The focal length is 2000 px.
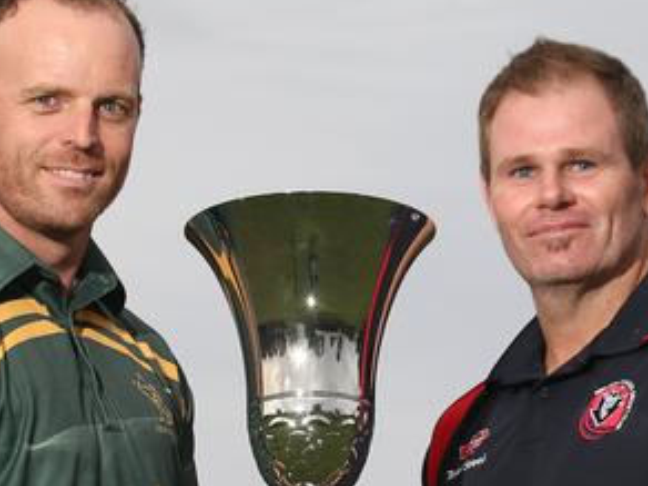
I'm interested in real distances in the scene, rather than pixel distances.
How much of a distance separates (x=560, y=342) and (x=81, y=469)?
4.45 feet

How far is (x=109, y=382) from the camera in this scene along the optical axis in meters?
5.14

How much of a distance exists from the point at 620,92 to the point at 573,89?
0.13 meters

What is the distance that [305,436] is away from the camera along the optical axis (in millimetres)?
5236

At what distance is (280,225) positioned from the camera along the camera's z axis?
17.4 feet

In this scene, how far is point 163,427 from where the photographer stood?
5227mm

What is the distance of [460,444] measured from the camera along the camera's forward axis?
5604mm

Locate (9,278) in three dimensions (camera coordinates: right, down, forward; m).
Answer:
(-0.79, 0.09, 5.03)

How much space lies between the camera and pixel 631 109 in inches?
209

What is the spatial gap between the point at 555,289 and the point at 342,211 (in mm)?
599

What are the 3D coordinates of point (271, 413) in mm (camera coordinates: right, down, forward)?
(-138, 452, 5289)

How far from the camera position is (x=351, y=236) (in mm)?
5320

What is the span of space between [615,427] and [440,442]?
874mm

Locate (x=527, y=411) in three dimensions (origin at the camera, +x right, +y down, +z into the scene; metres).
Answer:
(0.54, 0.45, 5.33)

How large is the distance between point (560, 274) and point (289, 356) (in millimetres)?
746

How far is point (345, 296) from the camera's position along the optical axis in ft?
17.5

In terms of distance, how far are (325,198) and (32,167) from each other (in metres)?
0.77

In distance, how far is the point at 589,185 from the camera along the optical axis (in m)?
5.20
